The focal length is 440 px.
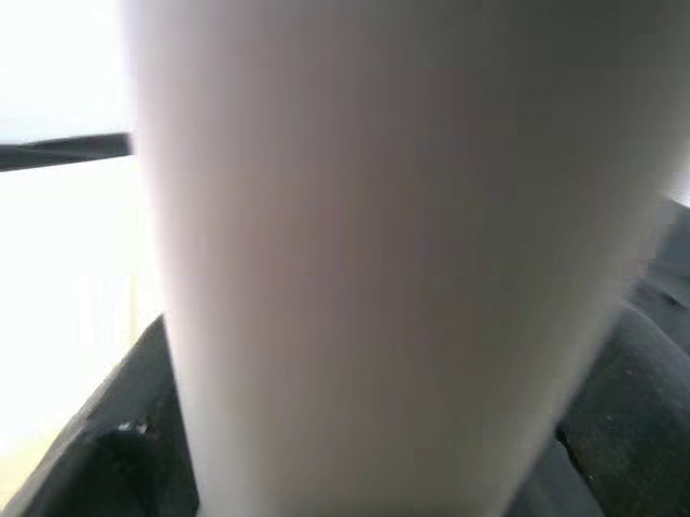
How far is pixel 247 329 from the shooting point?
55mm

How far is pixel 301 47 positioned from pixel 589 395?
0.06 meters

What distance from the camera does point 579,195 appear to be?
0.148ft

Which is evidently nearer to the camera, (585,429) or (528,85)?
(528,85)

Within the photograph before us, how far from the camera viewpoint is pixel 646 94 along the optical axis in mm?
41

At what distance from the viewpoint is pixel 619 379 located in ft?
0.20

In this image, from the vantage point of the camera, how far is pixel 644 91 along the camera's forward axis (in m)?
0.04

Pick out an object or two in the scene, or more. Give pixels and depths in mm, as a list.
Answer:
- leg (376,260): 47 mm

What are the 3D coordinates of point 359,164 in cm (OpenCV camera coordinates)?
(0.1, -0.9, 4.4)

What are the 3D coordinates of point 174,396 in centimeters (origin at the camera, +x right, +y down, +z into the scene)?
(-2.4, 2.0, 6.2)

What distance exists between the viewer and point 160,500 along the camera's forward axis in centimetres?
6.1

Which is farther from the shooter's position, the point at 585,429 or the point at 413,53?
the point at 585,429

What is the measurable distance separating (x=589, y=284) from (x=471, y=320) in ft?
0.05

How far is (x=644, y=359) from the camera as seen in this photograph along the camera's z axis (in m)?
0.06

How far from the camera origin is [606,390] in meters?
0.06

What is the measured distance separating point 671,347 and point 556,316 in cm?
2.2
